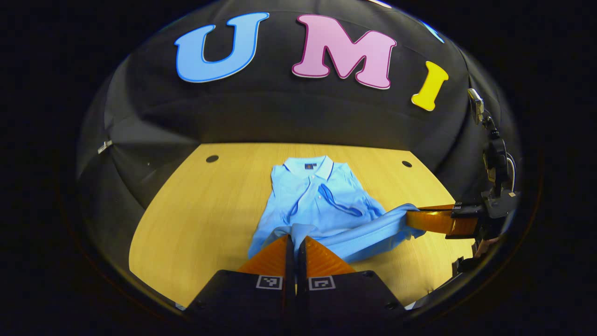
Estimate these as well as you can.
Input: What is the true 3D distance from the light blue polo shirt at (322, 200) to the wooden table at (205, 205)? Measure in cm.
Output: approx 30.8 centimeters
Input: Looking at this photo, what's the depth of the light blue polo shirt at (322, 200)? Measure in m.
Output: Depth: 0.363 meters.
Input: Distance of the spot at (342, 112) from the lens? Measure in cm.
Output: It's 48.6 centimeters away.
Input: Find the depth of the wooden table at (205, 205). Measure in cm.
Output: Its depth is about 33.5 centimeters.
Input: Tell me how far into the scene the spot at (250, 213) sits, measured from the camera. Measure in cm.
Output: Depth: 33.1 centimeters.
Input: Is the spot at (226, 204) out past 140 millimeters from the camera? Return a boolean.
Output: True
